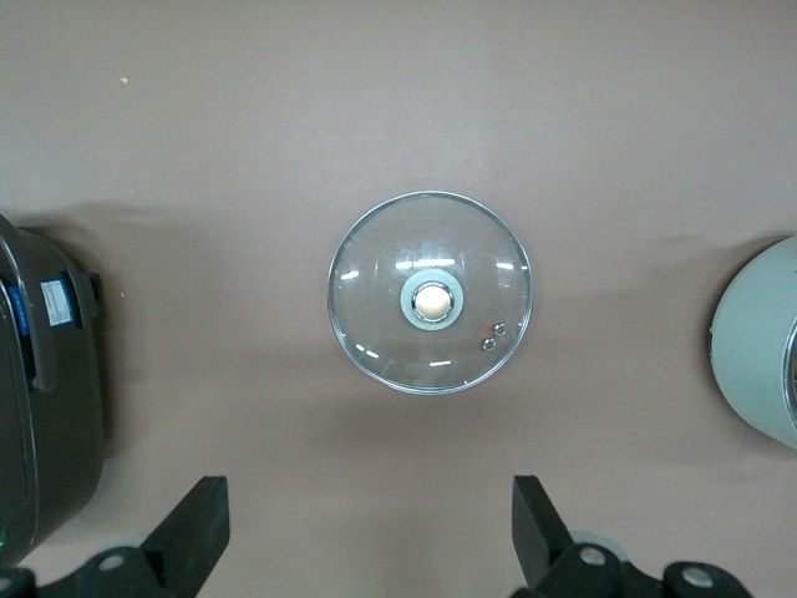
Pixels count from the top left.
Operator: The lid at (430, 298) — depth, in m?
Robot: 0.519 m
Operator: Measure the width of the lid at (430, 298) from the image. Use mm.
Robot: 237 mm
